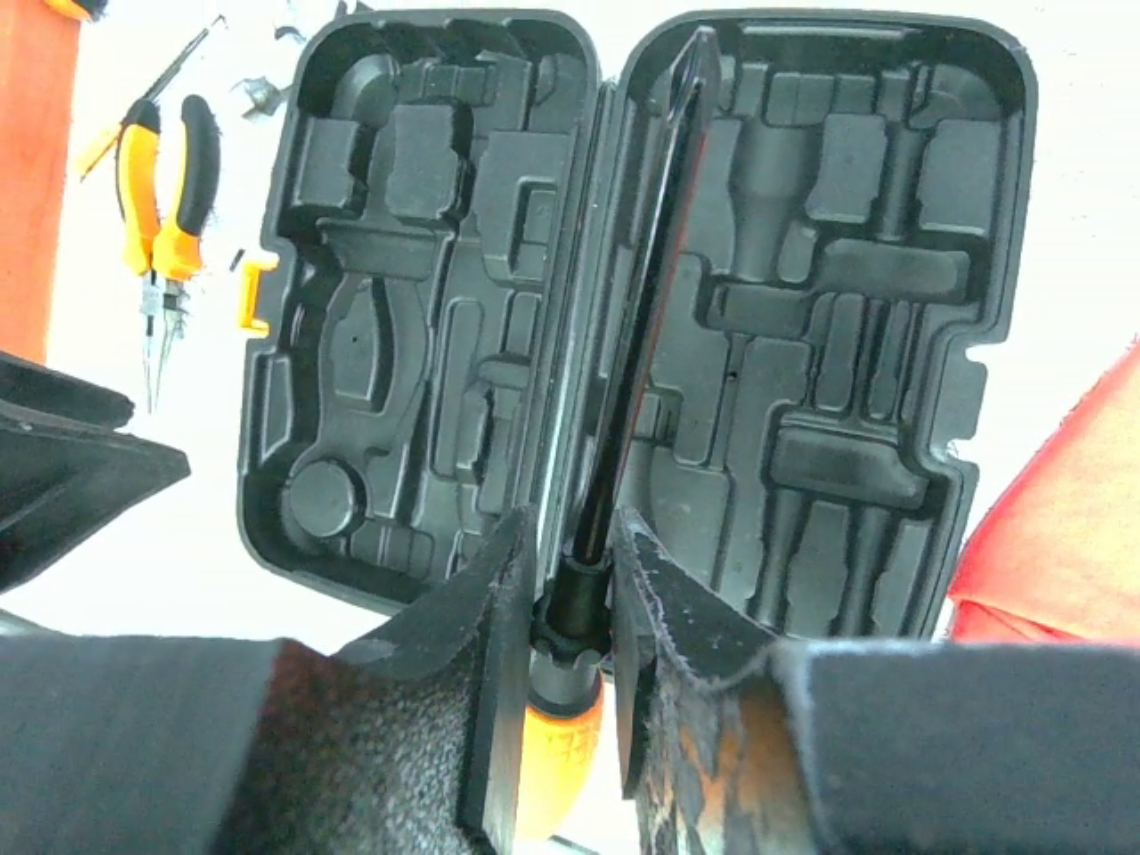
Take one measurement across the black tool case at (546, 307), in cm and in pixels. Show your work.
Physical size: about 30.0 cm
Endpoints: (257, 292), (1006, 333)
Size in pixels = sqrt((1006 - 257)^2 + (333 - 292)^2) = 750 px
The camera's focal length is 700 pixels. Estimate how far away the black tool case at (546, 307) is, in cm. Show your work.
Depth = focal length * physical size / size in pixels = 700 * 30.0 / 750 = 28.0 cm
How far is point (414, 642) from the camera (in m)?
0.077
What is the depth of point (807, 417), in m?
0.256
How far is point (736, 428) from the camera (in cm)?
26.1
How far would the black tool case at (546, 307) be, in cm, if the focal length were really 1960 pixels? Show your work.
Depth = focal length * physical size / size in pixels = 1960 * 30.0 / 750 = 78.4 cm
